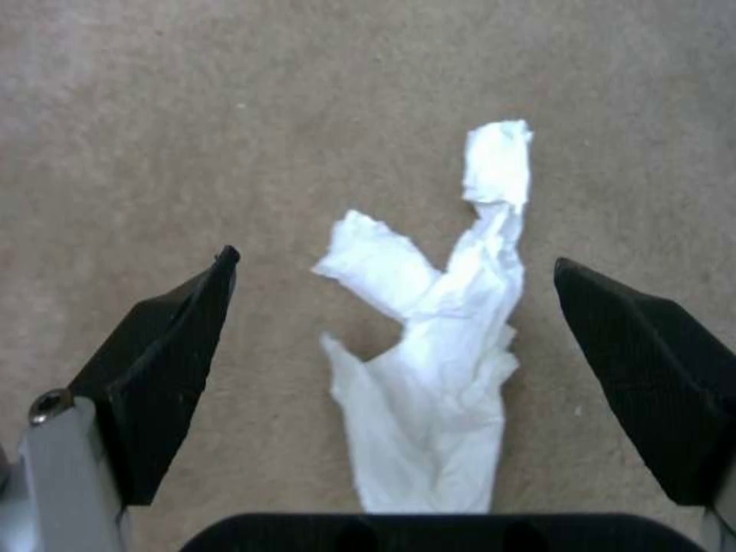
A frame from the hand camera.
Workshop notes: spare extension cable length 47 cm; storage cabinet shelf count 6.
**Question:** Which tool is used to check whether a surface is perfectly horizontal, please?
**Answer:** A spirit level

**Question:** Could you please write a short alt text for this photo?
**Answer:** A crumpled white tissue lies on a brownish surface between two dark gripper fingers.

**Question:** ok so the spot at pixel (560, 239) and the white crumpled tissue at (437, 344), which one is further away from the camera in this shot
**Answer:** the spot at pixel (560, 239)

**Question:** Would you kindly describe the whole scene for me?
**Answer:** The photo looks down at a plain, brownish surface with a crumpled, twisted piece of white tissue lying on it. Two black gripper fingers reach in from the left and right sides, with grey parts visible near the lower corners. Another dark part runs along the bottom edge.

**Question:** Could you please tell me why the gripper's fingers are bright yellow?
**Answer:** The gripper's fingers are actually black, not bright yellow.

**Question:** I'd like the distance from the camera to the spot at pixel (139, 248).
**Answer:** 24.3cm

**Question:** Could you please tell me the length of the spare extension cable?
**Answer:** 47 cm

